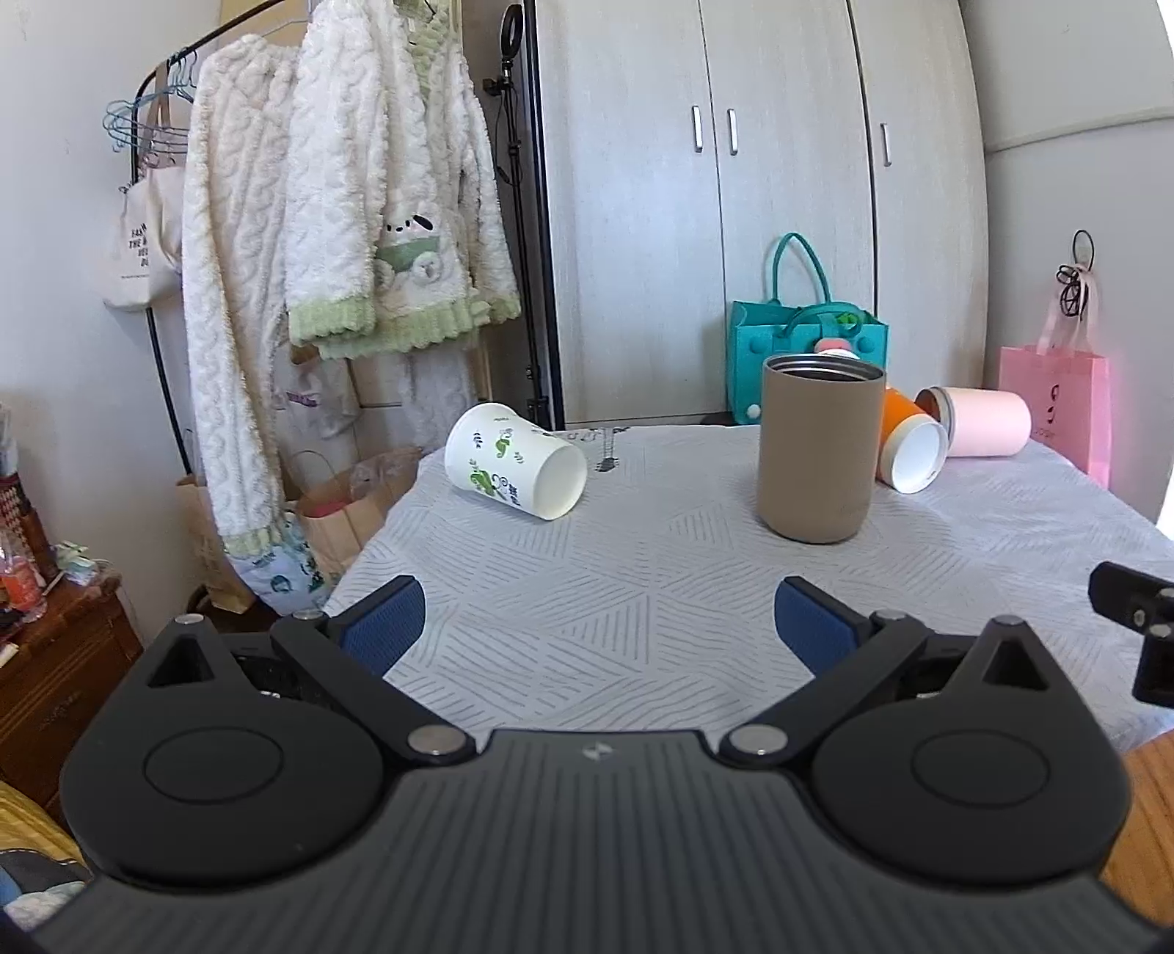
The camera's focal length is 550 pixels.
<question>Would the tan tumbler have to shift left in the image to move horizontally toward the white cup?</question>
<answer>yes</answer>
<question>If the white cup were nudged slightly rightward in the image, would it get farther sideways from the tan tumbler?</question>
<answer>no</answer>
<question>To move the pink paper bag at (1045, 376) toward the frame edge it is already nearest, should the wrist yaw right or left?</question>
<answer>left</answer>
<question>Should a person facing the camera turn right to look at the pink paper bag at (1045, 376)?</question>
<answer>no</answer>
